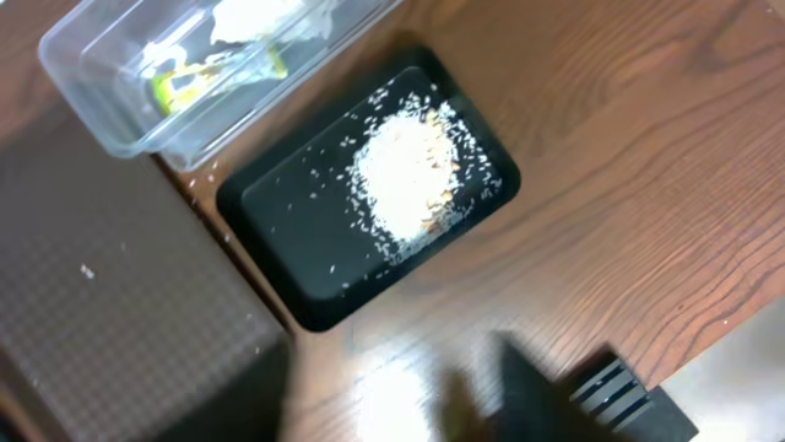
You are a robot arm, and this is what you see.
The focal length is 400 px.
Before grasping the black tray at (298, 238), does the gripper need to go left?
yes
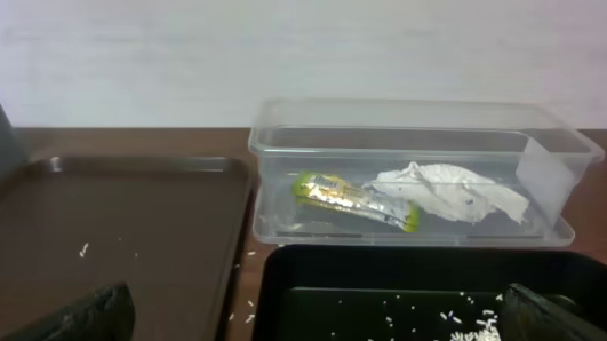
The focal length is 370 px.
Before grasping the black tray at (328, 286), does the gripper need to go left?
no
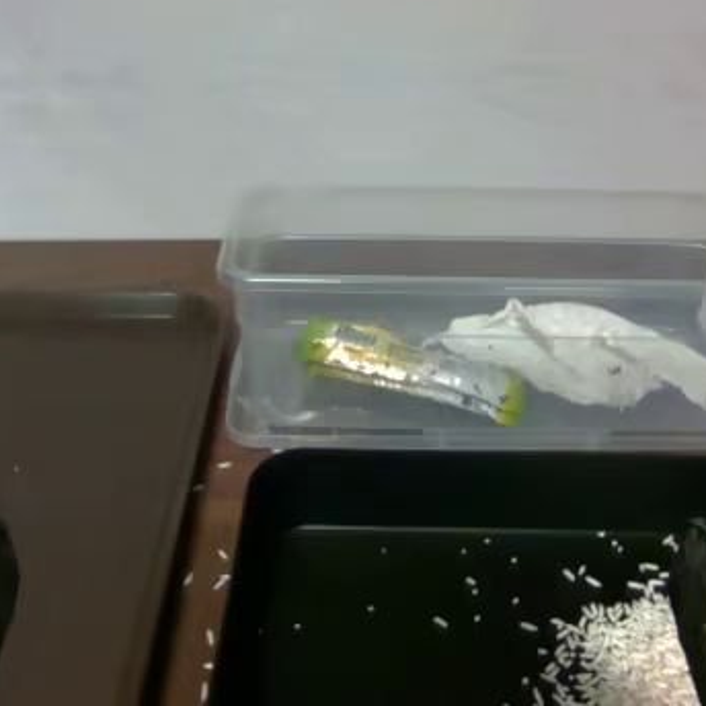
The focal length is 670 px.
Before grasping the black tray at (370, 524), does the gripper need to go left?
no
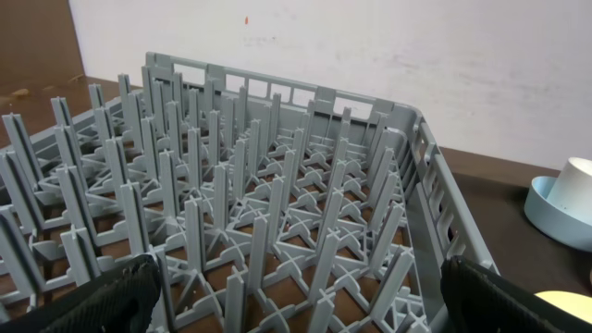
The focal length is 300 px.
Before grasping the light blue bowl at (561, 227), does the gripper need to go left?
no
